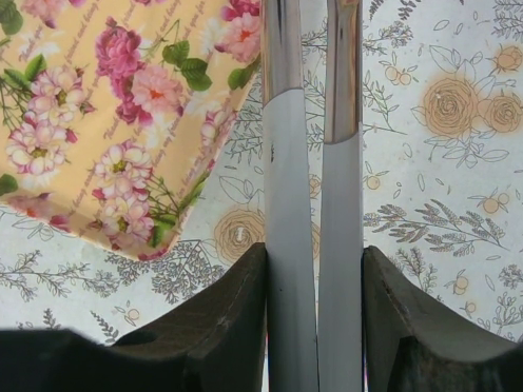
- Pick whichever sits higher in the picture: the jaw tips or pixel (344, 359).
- The jaw tips are higher in the picture.
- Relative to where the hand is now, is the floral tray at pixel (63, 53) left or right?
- Should be left.
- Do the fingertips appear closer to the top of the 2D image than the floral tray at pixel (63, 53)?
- No.
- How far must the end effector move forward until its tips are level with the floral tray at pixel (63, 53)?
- 17.6 cm from the fingertips.
